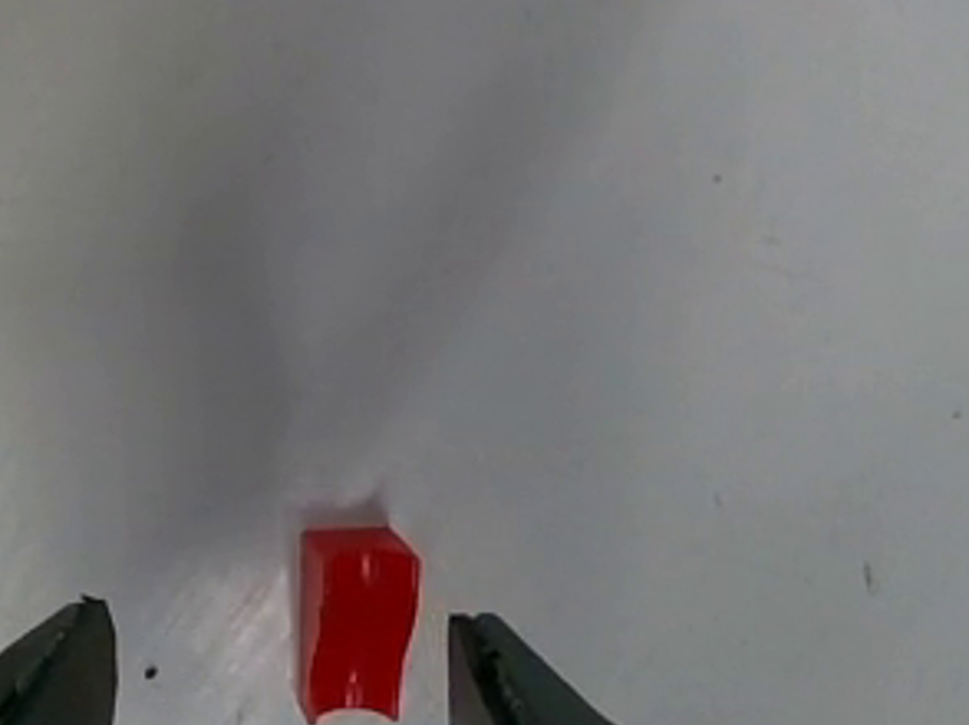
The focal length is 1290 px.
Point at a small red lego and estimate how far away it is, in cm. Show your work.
Pixel: (354, 621)
Endpoints: (360, 528), (360, 706)
Size in the image = 706 - 528 = 178 px
Real size ~ 3.0 cm
Depth = focal length * real size / size in the image = 1290 * 3.0 / 178 = 21.7 cm
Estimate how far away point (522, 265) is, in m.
0.216
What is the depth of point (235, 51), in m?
0.199
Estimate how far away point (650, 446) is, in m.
0.228
